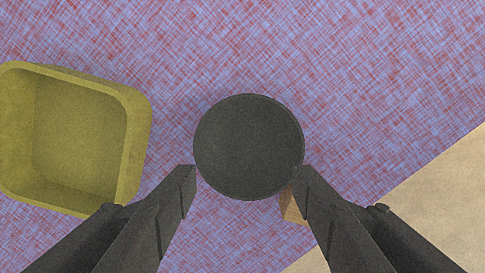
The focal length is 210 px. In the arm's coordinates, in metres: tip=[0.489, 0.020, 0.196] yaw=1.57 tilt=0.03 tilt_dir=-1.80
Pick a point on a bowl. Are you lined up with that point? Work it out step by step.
Bowl: at (248, 146)
Going straight down, the gripper lands at: (246, 138)
Gap right in the picture ≈ 0.002 m
Gap up in the picture ≈ -0.010 m
Picture right, in the arm's axes = (cos(yaw), sin(yaw)) = (cos(1.57), sin(1.57)) = (0.001, 1.000)
Picture up, in the arm's axes = (-sin(yaw), cos(yaw)) = (-1.000, 0.001)
Move = gap right × picture right + gap up × picture up = 0.002 × (0.001, 1.000) + (-0.010) × (-1.000, 0.001) = (0.010, 0.002) m
Goal = tip + move = (0.489, 0.020) + (0.010, 0.002) = (0.499, 0.022) m
Distance to move = √(0.010² + 0.002²) = 0.010 m
Lined up (within 0.02 m)? 0.010 < 0.02, so yes
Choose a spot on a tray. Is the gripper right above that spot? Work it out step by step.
Tray: at (70, 138)
Going straight down, the gripper lands at: (246, 138)
Gap right in the picture ≈ -0.201 m
Gap up in the picture ≈ -0.002 m
Picture right, in the arm's axes = (cos(yaw), sin(yaw)) = (cos(1.57), sin(1.57)) = (0.001, 1.000)
Picture up, in the arm's axes = (-sin(yaw), cos(yaw)) = (-1.000, 0.001)
Move = gap right × picture right + gap up × picture up = -0.201 × (0.001, 1.000) + (-0.002) × (-1.000, 0.001) = (0.002, -0.201) m
Goal = tip + move = (0.489, 0.020) + (0.002, -0.201) = (0.491, -0.181) m
Distance to move = √(0.002² + (-0.201)²) = 0.201 m
Lined up (within 0.02 m)? 0.201 ≥ 0.02, so no
